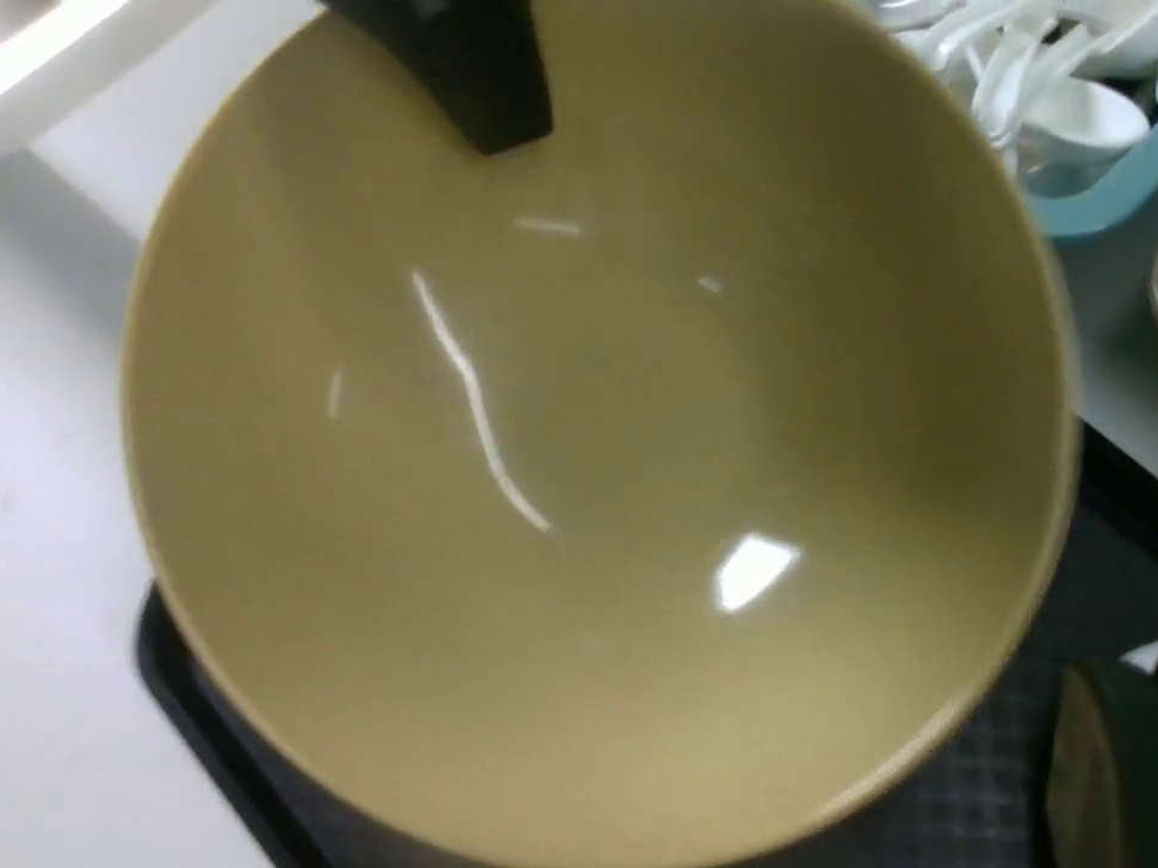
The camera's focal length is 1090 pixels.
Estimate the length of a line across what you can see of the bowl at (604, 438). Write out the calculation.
Actual span ≈ 21.1 cm
Edges: (126, 434), (1076, 434)
Span in pixels = 1076 − 126 = 950 px
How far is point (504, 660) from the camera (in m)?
0.28
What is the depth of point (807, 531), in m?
0.29
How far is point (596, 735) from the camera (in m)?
0.26
